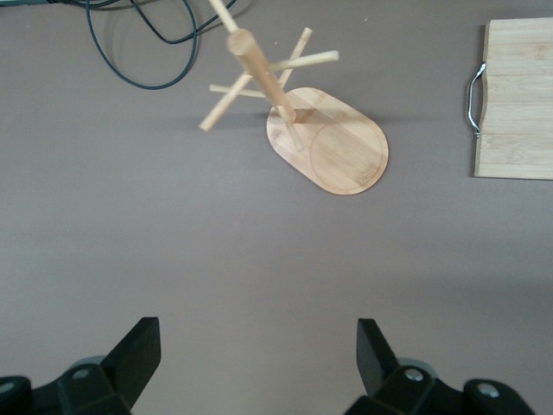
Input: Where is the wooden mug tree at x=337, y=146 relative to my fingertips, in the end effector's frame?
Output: Right: 4.2 in, then up: 5.3 in, then forward: 16.3 in.
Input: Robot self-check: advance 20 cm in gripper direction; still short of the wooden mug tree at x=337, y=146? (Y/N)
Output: Y.
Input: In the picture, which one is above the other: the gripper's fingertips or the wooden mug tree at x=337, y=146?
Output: The wooden mug tree at x=337, y=146.
